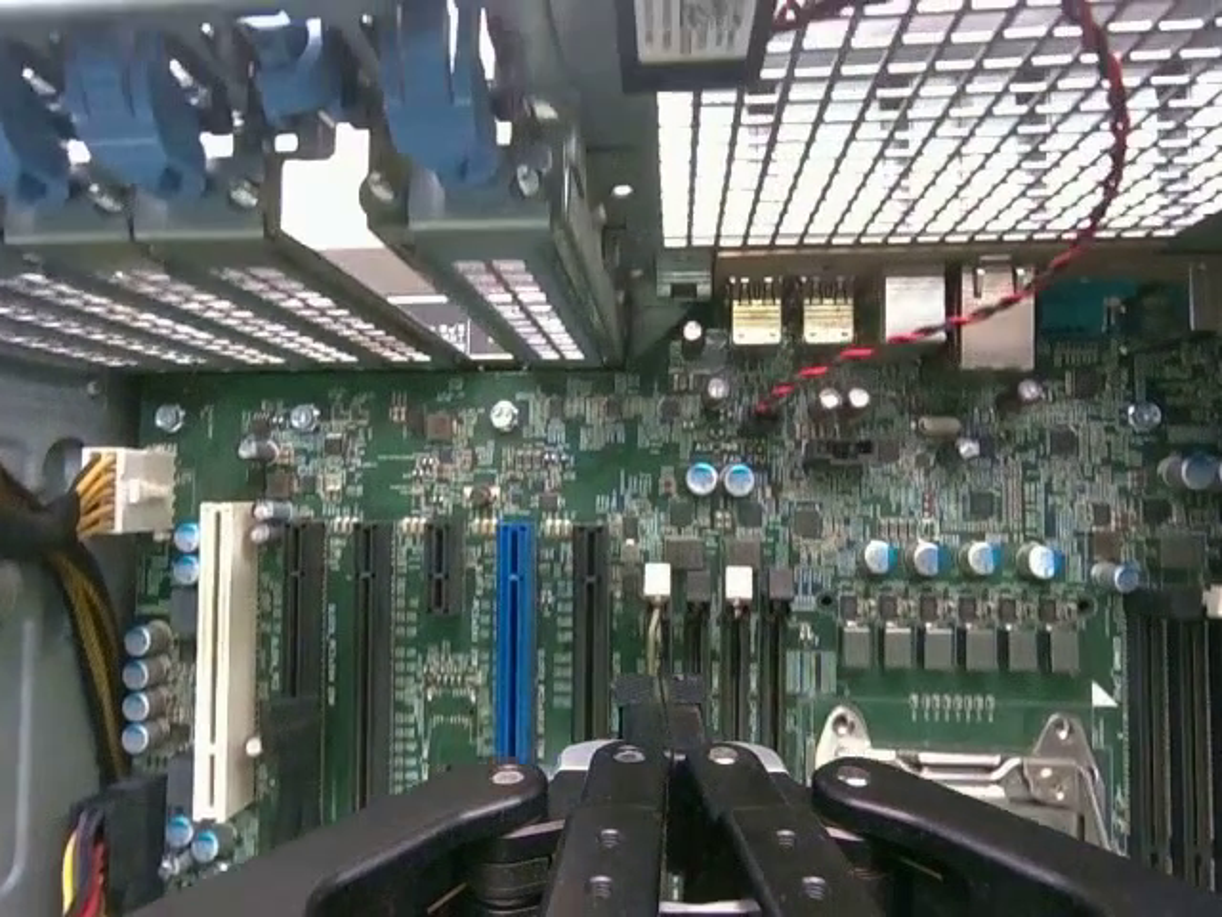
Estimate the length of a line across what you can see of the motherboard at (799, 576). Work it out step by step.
True span ≈ 29.1 cm
Edge pixels: (140, 592), (1209, 567)
Apparent span = √((1209 - 140)² + (592 - 567)²) = 1069 px
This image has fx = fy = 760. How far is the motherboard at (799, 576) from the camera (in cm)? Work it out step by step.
Depth = focal length × true span / apparent span = 760 × 29.1 / 1069 = 20.7 cm
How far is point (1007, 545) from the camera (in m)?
0.198
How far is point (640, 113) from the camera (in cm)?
10.9
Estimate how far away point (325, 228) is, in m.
0.110
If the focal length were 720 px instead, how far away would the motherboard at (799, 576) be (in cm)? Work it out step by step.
Depth = focal length × true span / apparent span = 720 × 29.1 / 1069 = 19.6 cm
